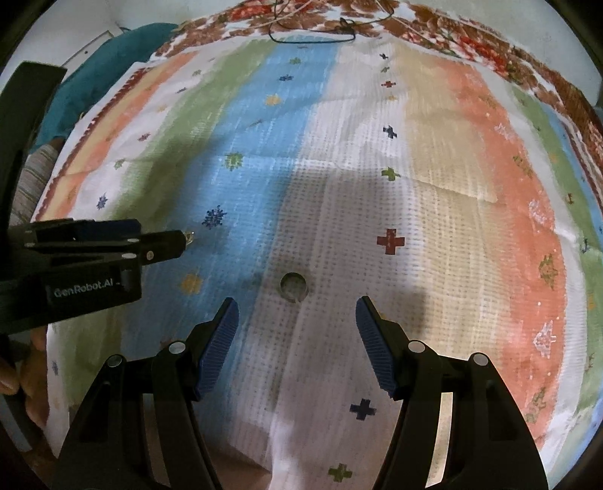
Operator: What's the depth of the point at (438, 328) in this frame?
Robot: ~13.1 centimeters
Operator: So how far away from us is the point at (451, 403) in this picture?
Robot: ~10.8 centimeters
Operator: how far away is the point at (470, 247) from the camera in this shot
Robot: ~14.8 centimeters
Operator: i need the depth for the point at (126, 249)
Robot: ~8.5 centimeters
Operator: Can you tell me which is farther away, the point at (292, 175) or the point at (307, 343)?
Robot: The point at (292, 175)
